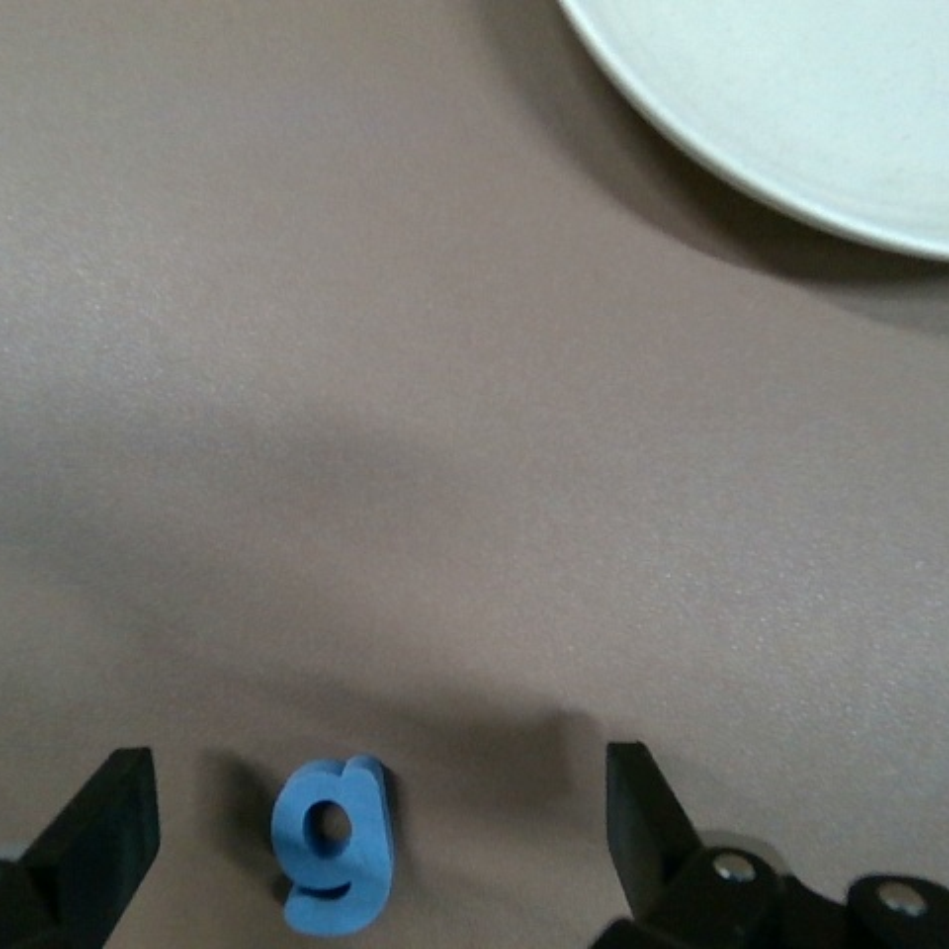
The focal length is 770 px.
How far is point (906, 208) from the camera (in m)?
0.160
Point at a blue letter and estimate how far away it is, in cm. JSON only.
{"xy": [343, 878], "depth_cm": 15.5}
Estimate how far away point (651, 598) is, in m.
0.166
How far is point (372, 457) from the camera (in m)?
0.171
